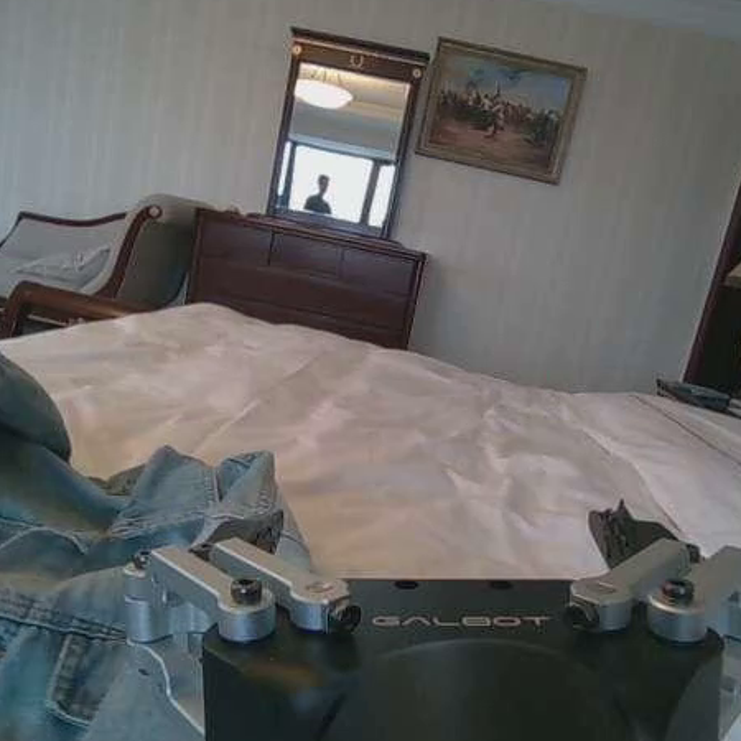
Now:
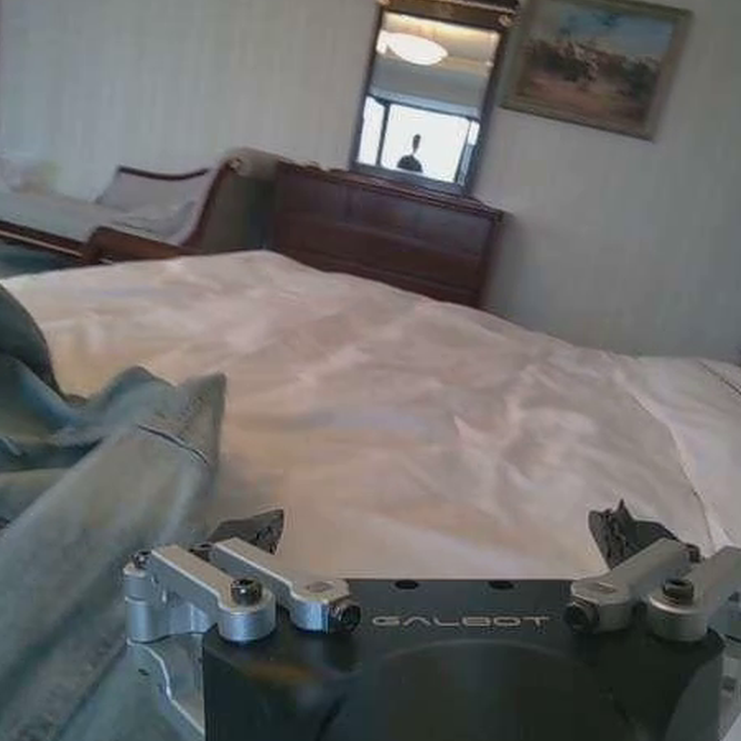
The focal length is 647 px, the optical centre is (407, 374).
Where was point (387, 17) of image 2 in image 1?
[301, 67]
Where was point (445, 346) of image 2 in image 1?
[409, 395]
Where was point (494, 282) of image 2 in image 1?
[418, 322]
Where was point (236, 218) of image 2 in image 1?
[153, 265]
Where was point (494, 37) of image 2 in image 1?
[407, 87]
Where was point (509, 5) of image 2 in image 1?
[421, 59]
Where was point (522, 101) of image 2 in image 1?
[435, 148]
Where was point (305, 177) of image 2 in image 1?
[225, 222]
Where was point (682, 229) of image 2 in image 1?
[589, 267]
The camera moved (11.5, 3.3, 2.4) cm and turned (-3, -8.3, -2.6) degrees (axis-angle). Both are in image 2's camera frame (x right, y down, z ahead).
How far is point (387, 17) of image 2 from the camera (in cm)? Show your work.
Match in image 1: (301, 67)
Lens distortion: small
With the camera's turn undone = (301, 67) rotated by (3, 8.3, 2.6) degrees = (409, 26)
Disparity in x = 409 − 387 = 22 px
Pixels from centre = 409 − 407 = 2 px
Depth = (focal length × move right − pixels from centre × move ahead) / disparity = (647 × 11.5 − 2 × 2.4) / 22 = (7440.5 − 4.8) / 22 = 7435.7 / 22 = 338.0 cm
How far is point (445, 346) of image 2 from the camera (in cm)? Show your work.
Match in image 1: (409, 395)
Lens distortion: small
With the camera's turn undone = (409, 395) rotated by (3, 8.3, 2.6) degrees = (503, 363)
Disparity in x = 503 − 445 = 58 px
Pixels from centre = 503 − 407 = 96 px
Depth = (focal length × move right − pixels from centre × move ahead) / disparity = (647 × 11.5 − 96 × 2.4) / 58 = (7440.5 − 230.4) / 58 = 7210.1 / 58 = 124.3 cm
